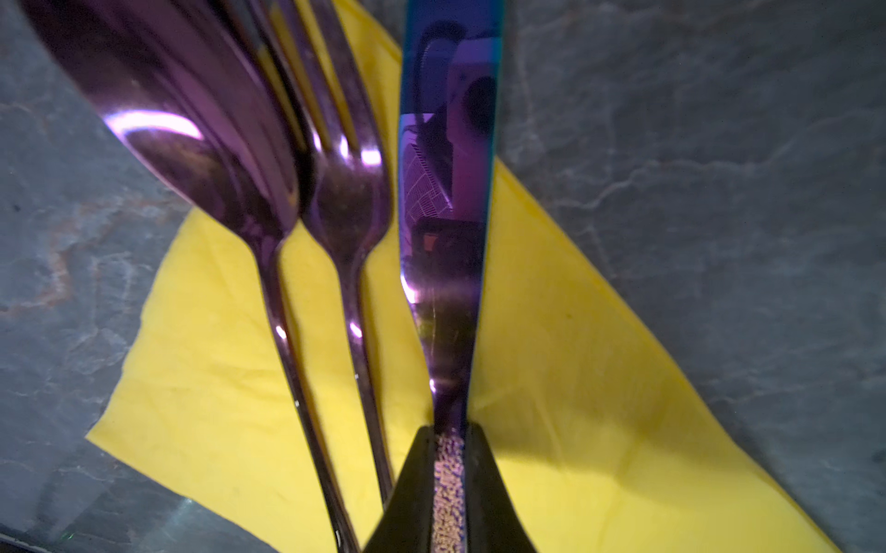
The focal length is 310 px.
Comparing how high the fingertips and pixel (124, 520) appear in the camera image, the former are higher.
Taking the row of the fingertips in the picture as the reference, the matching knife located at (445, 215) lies above it.
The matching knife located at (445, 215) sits 7 centimetres from the gripper's fingertips.
